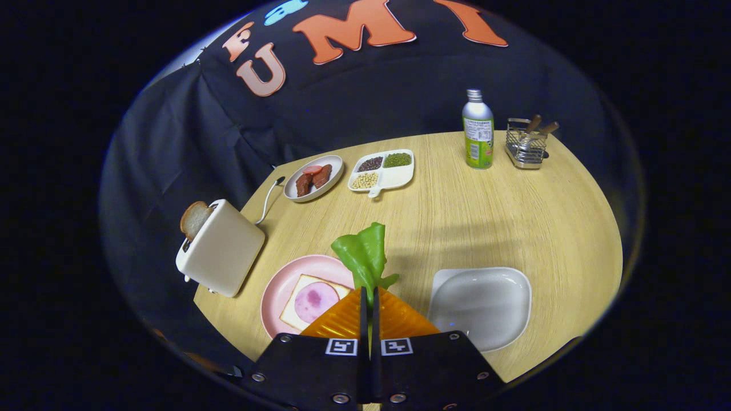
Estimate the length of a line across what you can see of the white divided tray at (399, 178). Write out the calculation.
True span ~ 17.0 cm
Edge pixels: (347, 182), (414, 165)
Span in pixels = sqrt((414 - 347)**2 + (182 - 165)**2) = 69 px
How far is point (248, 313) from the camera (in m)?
0.289
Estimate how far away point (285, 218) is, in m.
0.478
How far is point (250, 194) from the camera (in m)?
0.983
